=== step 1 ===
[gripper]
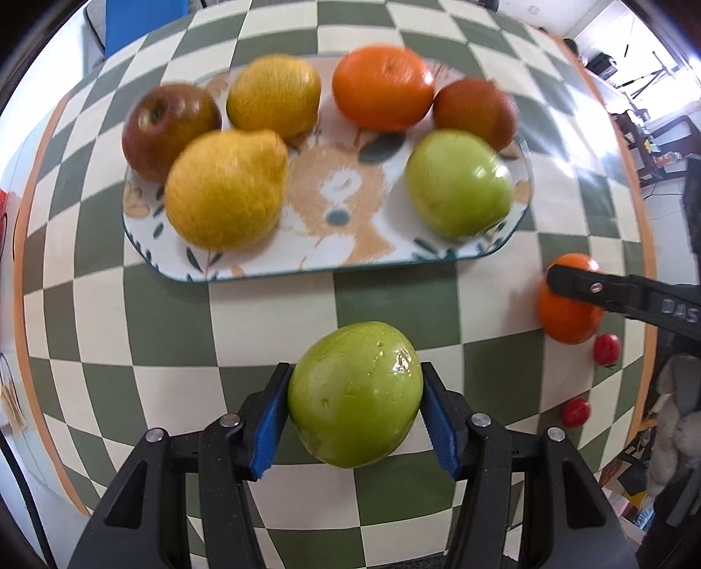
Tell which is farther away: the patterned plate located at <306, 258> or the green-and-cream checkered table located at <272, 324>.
green-and-cream checkered table
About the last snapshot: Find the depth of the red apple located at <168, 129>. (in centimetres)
9.1
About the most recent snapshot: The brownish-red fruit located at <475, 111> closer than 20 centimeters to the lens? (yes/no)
yes
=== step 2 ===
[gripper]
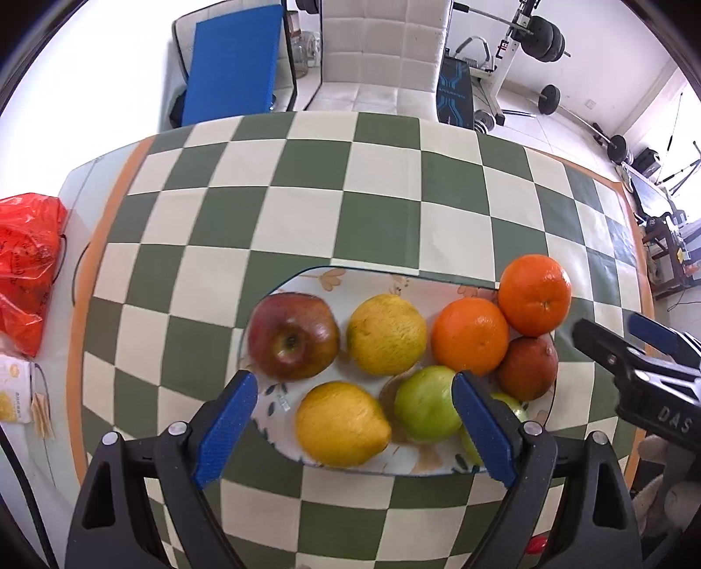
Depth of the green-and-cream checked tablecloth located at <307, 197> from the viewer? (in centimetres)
25.1
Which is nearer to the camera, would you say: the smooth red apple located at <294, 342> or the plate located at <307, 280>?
smooth red apple
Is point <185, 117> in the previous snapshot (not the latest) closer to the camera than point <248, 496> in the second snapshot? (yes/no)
yes
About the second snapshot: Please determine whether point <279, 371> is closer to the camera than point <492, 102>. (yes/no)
yes
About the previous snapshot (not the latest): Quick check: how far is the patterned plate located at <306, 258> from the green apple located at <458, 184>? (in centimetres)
8.2
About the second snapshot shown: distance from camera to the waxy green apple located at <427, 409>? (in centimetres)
15.3
